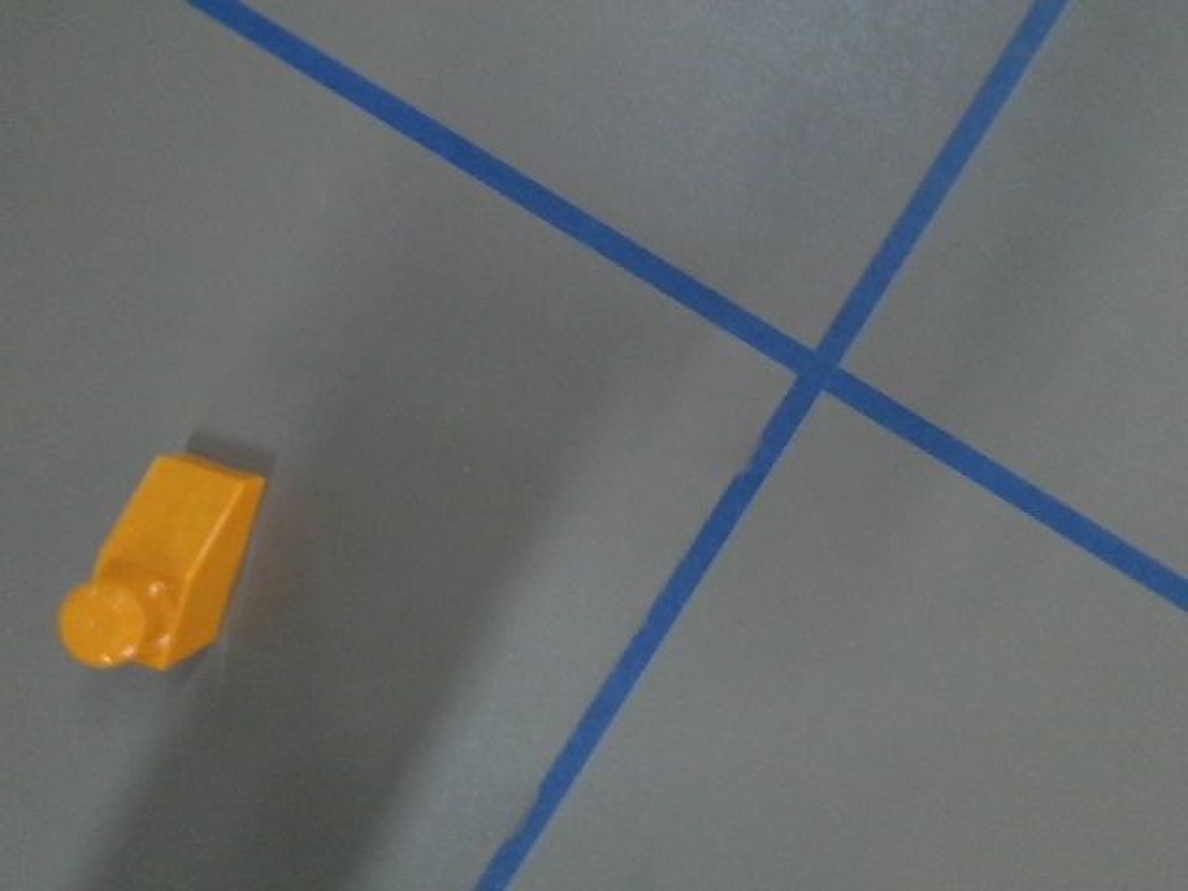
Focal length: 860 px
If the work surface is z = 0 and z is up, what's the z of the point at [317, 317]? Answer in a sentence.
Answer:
Its height is 0 millimeters.
